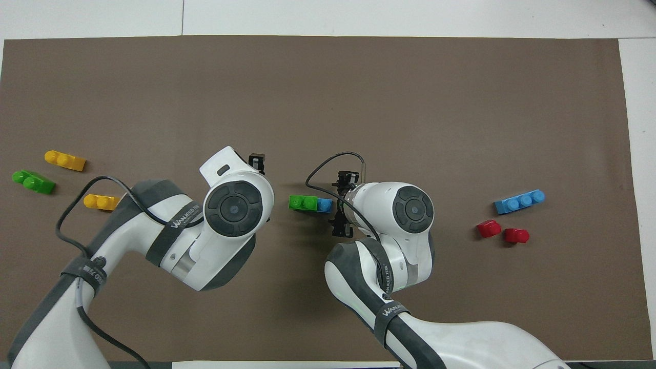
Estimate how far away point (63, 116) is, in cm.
88.2
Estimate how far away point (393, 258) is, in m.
0.54
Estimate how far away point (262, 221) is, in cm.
45.2
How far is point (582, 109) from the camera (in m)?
0.88
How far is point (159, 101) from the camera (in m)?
0.88
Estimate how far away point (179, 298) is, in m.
0.82
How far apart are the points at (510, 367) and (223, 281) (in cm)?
35.3
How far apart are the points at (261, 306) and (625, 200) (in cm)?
90.8
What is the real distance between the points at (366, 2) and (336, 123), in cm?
33.6
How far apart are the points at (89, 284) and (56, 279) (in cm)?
60.1
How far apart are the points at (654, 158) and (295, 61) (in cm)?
92.1
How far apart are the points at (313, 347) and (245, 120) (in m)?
0.57
